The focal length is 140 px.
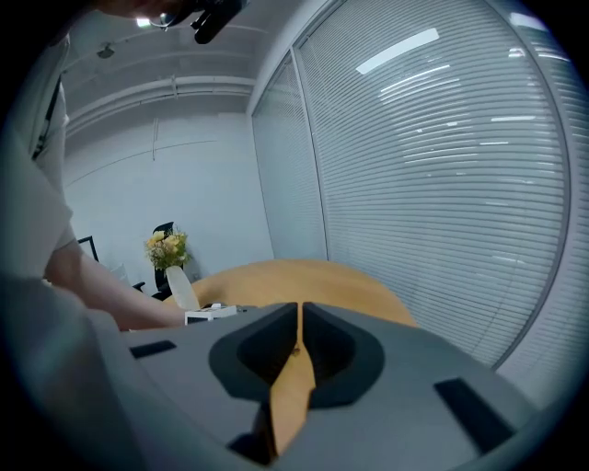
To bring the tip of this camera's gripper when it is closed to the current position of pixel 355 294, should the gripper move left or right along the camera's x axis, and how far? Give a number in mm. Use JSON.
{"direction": "right", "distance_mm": 219}

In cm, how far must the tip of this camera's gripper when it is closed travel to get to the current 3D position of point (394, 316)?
41.0

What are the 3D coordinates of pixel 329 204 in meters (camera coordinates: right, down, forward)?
(0.191, -0.176, 0.831)

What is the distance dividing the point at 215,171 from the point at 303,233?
141.9cm

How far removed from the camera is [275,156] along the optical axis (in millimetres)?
1231

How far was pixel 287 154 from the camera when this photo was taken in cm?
105.4

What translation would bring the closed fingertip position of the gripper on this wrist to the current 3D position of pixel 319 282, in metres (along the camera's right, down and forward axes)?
(0.103, 0.164, 0.475)

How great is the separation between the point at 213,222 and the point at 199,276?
0.765m

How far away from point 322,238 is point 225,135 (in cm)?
189.6

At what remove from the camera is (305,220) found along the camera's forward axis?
1077 millimetres

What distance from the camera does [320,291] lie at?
0.524 meters

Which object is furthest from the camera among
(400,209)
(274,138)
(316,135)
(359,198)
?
(274,138)

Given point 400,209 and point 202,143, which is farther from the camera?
point 202,143

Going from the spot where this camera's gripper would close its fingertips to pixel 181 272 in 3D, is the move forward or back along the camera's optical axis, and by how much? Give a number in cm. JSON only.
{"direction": "forward", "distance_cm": 25.7}

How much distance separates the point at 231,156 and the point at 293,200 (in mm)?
1199

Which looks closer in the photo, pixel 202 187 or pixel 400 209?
pixel 400 209

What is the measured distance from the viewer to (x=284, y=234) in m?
1.460

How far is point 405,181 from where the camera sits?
0.439m

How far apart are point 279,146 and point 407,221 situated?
1160mm

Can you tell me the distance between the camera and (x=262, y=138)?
4.533 ft

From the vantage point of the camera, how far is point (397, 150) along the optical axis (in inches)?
16.77

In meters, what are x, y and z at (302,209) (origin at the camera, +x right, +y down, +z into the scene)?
(0.035, -0.188, 1.075)

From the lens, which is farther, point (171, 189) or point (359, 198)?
point (171, 189)

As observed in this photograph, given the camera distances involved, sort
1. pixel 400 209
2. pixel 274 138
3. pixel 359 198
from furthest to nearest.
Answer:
pixel 274 138
pixel 359 198
pixel 400 209

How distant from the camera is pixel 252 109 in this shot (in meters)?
1.395

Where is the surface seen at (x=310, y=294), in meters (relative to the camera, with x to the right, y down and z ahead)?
(0.049, 0.240, 0.511)

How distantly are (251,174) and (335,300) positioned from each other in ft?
5.877
